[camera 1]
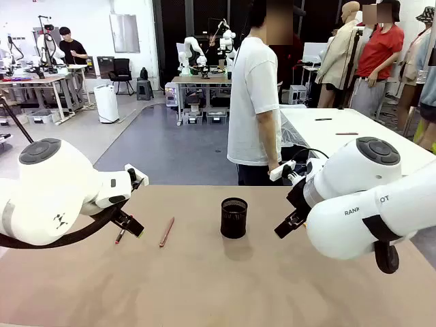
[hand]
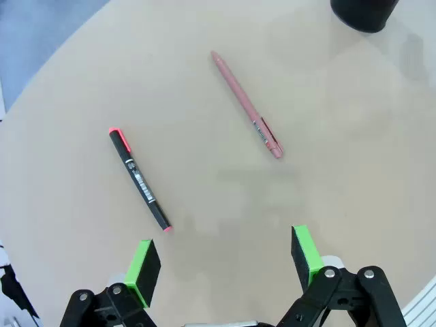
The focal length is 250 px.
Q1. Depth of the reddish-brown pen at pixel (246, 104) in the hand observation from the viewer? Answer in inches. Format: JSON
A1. {"result_in": 10.0}

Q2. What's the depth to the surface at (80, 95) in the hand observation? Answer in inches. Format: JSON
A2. {"result_in": 11.8}

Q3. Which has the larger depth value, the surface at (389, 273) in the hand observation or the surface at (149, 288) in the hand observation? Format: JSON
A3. {"result": "surface at (389, 273) in the hand observation"}

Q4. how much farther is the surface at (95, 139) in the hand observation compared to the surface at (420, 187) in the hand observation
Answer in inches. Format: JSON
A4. {"result_in": 2.8}

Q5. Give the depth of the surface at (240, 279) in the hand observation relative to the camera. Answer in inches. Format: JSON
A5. {"result_in": 9.5}

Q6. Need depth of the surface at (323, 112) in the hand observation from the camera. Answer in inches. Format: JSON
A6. {"result_in": 9.6}

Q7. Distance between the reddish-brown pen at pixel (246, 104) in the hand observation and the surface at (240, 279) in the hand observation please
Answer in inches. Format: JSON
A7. {"result_in": 7.3}

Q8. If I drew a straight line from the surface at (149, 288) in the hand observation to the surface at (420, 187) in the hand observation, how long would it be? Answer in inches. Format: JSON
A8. {"result_in": 11.3}

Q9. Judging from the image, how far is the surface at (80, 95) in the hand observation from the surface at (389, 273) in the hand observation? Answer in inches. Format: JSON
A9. {"result_in": 17.8}

